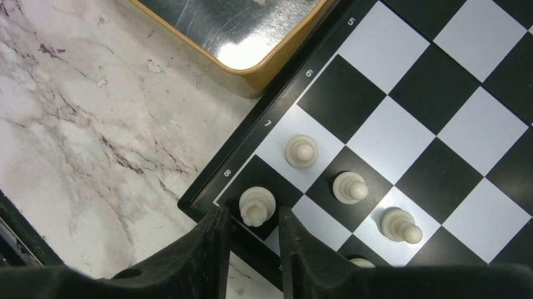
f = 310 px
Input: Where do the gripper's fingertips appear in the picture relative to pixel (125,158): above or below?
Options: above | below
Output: below
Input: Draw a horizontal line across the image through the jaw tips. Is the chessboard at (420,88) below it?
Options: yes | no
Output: no
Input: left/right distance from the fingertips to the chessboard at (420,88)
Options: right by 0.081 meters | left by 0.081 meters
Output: right by 0.081 meters
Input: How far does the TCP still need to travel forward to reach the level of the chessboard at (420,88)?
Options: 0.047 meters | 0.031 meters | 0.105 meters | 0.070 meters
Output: 0.047 meters
